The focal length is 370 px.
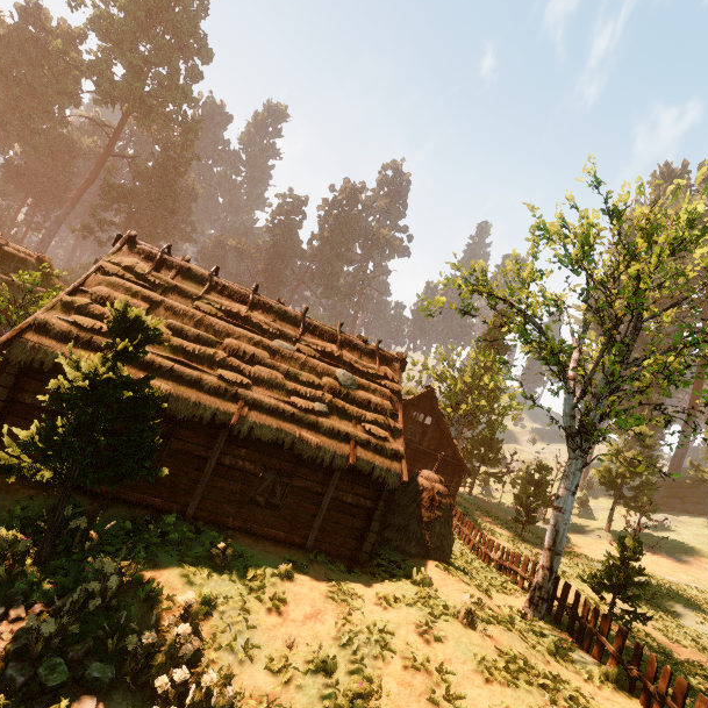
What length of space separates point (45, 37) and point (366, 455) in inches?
2958

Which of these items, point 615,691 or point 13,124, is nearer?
point 615,691

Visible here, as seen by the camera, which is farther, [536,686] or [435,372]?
[435,372]

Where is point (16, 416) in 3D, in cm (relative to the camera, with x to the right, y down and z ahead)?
(-930, 173, 1039)

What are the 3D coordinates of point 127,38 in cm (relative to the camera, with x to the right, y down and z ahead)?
(-3137, -4358, 5211)

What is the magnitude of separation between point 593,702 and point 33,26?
85.2 m

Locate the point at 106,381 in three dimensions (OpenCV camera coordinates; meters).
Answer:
(-5.87, 0.66, 8.89)

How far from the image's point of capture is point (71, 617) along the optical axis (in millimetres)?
7590

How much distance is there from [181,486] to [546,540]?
1238 cm

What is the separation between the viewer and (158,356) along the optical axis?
11671 mm

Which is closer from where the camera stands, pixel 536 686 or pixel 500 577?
pixel 536 686

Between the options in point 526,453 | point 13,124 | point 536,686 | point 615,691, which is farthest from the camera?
point 526,453

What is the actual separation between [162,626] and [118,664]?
0.95 metres

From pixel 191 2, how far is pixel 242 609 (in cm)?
7677

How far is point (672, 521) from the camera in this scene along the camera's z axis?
46.4 m

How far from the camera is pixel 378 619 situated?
945 cm

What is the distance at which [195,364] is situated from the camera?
1221 centimetres

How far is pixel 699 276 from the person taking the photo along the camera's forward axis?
197 feet

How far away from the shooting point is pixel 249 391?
12324 mm

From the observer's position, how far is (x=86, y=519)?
908cm

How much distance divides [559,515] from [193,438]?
12514 millimetres

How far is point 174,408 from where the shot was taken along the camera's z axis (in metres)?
11.1

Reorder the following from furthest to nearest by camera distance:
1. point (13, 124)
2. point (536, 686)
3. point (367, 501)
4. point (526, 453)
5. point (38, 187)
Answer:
point (526, 453) > point (38, 187) > point (13, 124) > point (367, 501) > point (536, 686)
